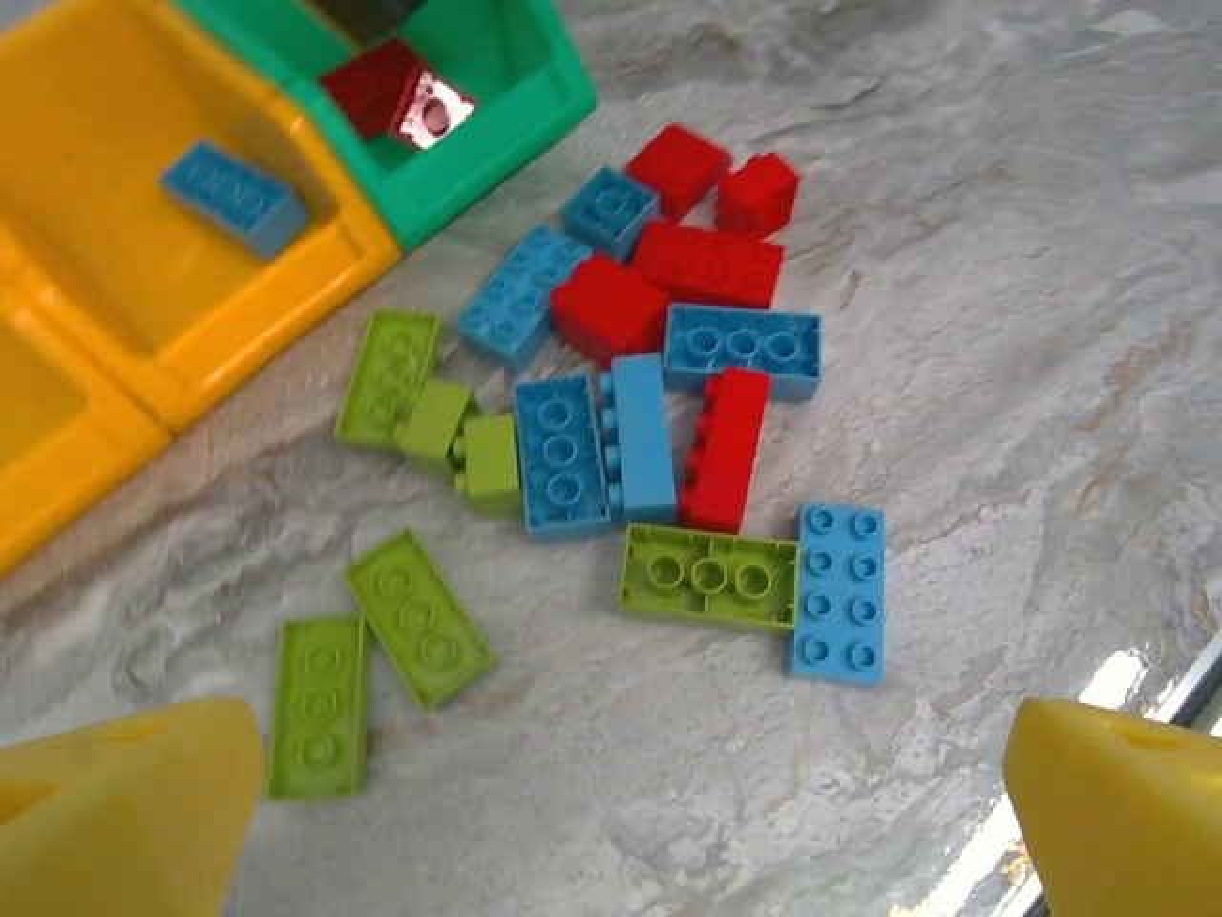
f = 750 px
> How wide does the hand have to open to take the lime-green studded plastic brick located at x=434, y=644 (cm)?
3.1
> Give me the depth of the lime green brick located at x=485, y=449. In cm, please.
28.5
